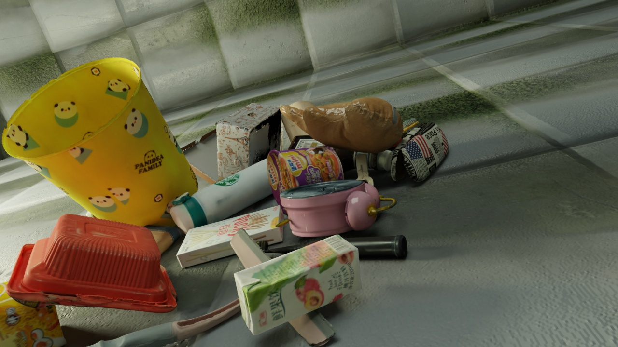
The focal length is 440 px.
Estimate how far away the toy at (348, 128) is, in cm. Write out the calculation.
Opposite edges: (284, 117), (401, 117)
Real span: about 19.7 cm
Span in pixels = 401 - 284 = 117 px
Depth = focal length * real span / span in pixels = 440 * 19.7 / 117 = 74.1 cm
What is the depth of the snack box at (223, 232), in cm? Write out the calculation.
Opposite edges: (176, 256), (282, 227)
Real span: about 16.8 cm
Span in pixels = sqrt((282 - 176)^2 + (256 - 227)^2) = 110 px
Depth = focal length * real span / span in pixels = 440 * 16.8 / 110 = 67.2 cm
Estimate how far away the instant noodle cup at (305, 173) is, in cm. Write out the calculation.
Opposite edges: (271, 191), (335, 152)
Real span: about 12.3 cm
Span in pixels = sqrt((335 - 271)^2 + (191 - 152)^2) = 75 px
Depth = focal length * real span / span in pixels = 440 * 12.3 / 75 = 72.2 cm
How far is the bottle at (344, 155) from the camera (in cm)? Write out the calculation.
Opposite edges: (288, 148), (391, 164)
Real span: about 19.2 cm
Span in pixels = sqrt((391 - 288)^2 + (164 - 148)^2) = 104 px
Depth = focal length * real span / span in pixels = 440 * 19.2 / 104 = 81.2 cm
